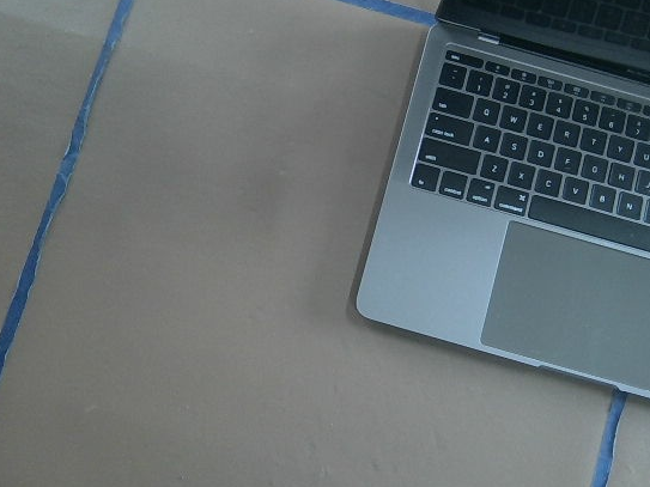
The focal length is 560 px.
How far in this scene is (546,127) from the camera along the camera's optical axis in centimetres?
38.2

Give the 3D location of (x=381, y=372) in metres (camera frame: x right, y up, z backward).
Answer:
(0.037, -0.085, -0.368)

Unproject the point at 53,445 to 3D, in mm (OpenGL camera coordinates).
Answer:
(-174, -129, -360)

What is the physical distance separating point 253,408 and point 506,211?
8.42 inches

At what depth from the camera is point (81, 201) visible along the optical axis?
37.8cm

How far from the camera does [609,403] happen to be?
0.367 metres

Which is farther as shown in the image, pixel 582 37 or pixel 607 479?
pixel 582 37

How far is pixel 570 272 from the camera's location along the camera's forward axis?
37.3 cm

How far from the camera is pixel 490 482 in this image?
14.19 inches

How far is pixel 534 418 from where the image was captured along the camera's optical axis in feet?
1.199

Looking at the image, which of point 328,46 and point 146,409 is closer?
point 146,409

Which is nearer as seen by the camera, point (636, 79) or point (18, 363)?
point (18, 363)

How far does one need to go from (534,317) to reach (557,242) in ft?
0.175

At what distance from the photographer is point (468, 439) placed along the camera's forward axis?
36.3 cm

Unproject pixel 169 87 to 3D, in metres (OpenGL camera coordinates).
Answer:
(-0.108, 0.108, -0.388)

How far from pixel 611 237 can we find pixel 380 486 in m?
0.226

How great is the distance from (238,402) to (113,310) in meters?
0.103

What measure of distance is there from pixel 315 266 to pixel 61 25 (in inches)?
9.71

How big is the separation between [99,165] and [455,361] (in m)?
0.274

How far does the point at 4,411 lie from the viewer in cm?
36.2

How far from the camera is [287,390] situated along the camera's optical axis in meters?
0.365
